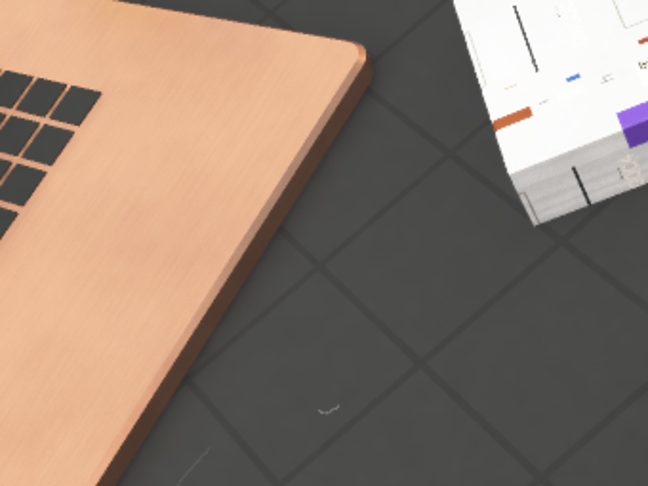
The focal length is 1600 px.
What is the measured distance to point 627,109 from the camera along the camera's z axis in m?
0.47

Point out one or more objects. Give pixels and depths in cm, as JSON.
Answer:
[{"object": "box", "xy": [591, 63], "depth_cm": 48.9}]

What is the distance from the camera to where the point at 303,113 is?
1.796 feet

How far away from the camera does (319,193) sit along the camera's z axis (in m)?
0.54

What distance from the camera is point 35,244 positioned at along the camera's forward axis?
562 mm
